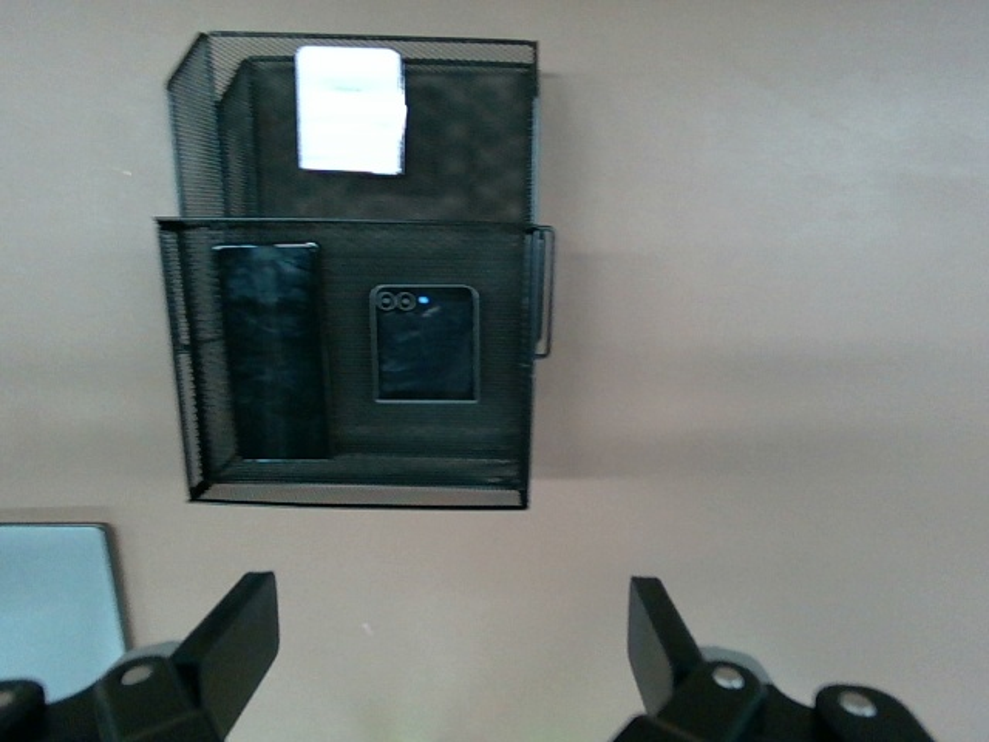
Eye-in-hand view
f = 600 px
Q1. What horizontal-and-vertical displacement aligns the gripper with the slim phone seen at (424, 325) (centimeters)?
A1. left: 3.7 / up: 6.4

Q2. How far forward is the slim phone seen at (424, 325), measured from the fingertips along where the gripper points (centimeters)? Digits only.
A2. 25.4

